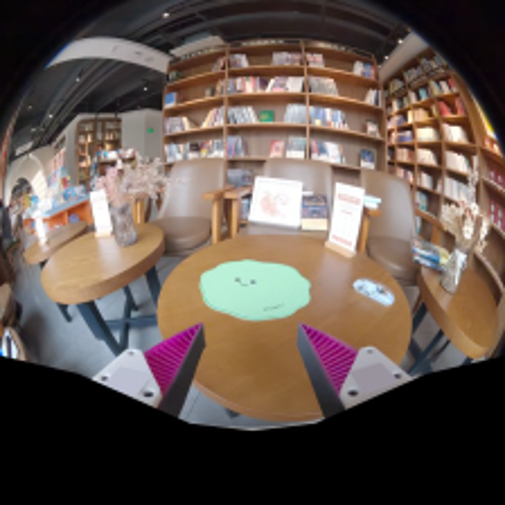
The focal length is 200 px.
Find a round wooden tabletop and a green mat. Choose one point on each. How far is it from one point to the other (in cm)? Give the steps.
Round wooden tabletop: at (260, 339), depth ≈ 30.4 cm
Green mat: at (253, 287), depth ≈ 43.6 cm
Difference across the image ≈ 6.6 cm
Depth difference = 43.6 − 30.4 = 13.2 cm
Total distance = √(difference across the image² + depth difference²) = √(6.6² + 13.2²) = 14.8 cm
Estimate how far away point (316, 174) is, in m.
1.136
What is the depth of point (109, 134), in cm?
383.2
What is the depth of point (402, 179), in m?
1.007
